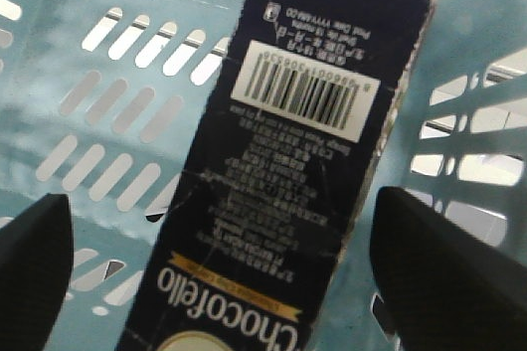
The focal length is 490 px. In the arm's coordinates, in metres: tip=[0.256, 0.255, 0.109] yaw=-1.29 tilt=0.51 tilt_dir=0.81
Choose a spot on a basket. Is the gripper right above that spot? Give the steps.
Basket: pixel (22, 81)
Spot straight below the gripper: (220, 229)
Error right in the image ~ -0.168 m
Error up in the image ~ 0.056 m
Image right, in the arm's axes = (cos(yaw), sin(yaw)) = (cos(-1.29), sin(-1.29)) = (0.277, -0.961)
Image up, in the arm's axes = (-sin(yaw), cos(yaw)) = (0.961, 0.277)
Move = error right * image right + error up * image up = -0.168 * (0.277, -0.961) + 0.056 * (0.961, 0.277) = (0.007, 0.177) m
Goal = tip + move = (0.256, 0.255) + (0.007, 0.177) = (0.263, 0.432) m
Length of the move = sqrt(0.007**2 + 0.177**2) = 0.177 m
Lined up (within 0.02 m)? 0.177 >= 0.02, so no
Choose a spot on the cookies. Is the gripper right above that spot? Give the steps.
Cookies: pixel (299, 170)
Spot straight below the gripper: (220, 229)
Error right in the image ~ 0.020 m
Error up in the image ~ 0.015 m
Image right, in the arm's axes = (cos(yaw), sin(yaw)) = (cos(-1.29), sin(-1.29)) = (0.277, -0.961)
Image up, in the arm's axes = (-sin(yaw), cos(yaw)) = (0.961, 0.277)
Move = error right * image right + error up * image up = 0.020 * (0.277, -0.961) + 0.015 * (0.961, 0.277) = (0.020, -0.015) m
Goal = tip + move = (0.256, 0.255) + (0.020, -0.015) = (0.276, 0.240) m
Length of the move = sqrt(0.020**2 + (-0.015)**2) = 0.025 m
Lined up (within 0.02 m)? 0.025 >= 0.02, so no
